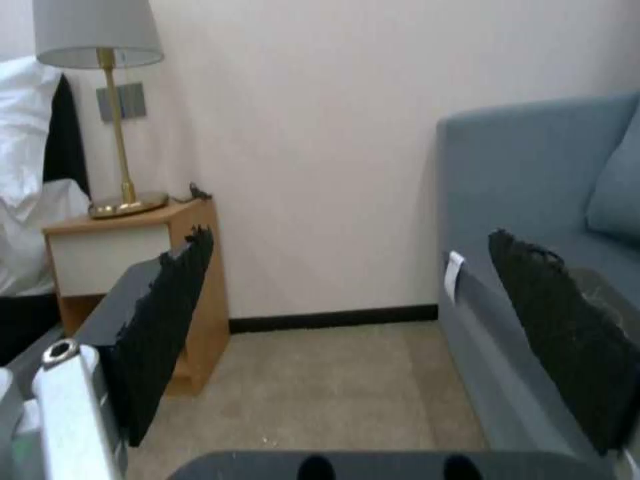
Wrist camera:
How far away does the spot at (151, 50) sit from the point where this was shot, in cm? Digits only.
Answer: 95.4
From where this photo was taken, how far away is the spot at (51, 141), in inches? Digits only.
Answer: 44.6
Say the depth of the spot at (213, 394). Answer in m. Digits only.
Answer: 1.010
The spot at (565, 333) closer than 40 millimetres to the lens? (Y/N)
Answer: N.
